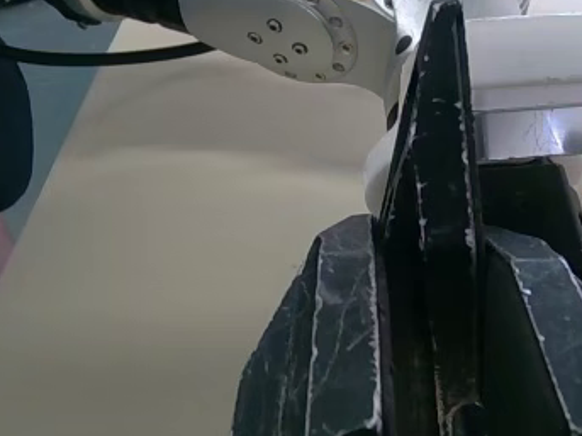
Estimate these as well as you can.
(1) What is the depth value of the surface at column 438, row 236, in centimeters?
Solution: Roughly 8.2 cm.
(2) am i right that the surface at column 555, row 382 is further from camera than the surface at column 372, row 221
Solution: No.
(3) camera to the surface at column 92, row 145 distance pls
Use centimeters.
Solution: Roughly 30.3 cm.
